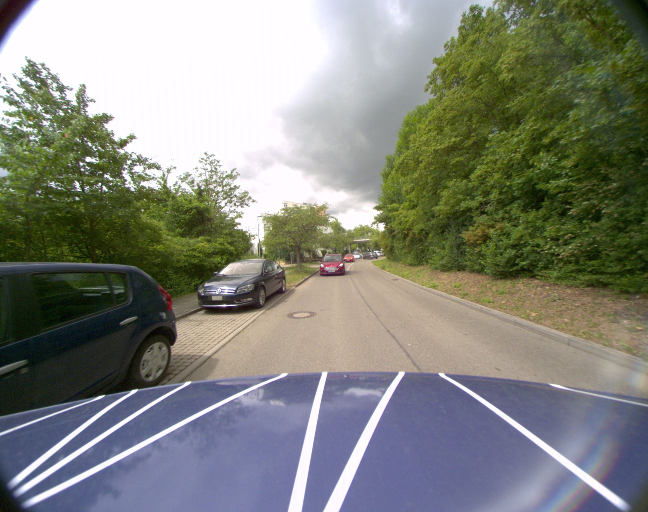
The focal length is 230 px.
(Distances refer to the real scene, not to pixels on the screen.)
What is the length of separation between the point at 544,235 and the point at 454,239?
3509mm

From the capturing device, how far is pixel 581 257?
4789 millimetres

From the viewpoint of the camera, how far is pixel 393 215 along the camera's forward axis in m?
16.9

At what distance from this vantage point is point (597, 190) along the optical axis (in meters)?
5.12

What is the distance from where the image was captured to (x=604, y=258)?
4.55 m

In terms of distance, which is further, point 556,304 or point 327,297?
point 327,297

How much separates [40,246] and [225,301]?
5026 mm

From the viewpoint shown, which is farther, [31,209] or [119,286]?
[31,209]

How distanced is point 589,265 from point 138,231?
42.2 ft

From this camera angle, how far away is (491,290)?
673 cm

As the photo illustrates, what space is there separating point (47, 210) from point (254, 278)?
4630mm

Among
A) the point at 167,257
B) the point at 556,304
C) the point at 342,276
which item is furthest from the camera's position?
the point at 342,276

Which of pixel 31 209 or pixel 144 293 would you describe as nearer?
pixel 144 293

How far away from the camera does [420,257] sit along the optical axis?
15333 mm

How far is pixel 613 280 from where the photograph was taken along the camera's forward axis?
4577 mm

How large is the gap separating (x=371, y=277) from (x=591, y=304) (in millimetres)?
11149

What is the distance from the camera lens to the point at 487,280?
755 cm

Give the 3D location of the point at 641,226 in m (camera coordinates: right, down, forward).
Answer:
(5.21, -0.52, 3.75)

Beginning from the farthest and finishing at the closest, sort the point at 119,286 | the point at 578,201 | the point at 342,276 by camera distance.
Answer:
the point at 342,276
the point at 578,201
the point at 119,286

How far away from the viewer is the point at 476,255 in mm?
7769

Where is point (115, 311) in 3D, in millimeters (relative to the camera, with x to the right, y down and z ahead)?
(-2198, 557, 2386)

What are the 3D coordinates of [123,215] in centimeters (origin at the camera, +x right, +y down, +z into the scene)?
(-515, -110, 582)

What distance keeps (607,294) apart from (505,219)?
2.98 meters
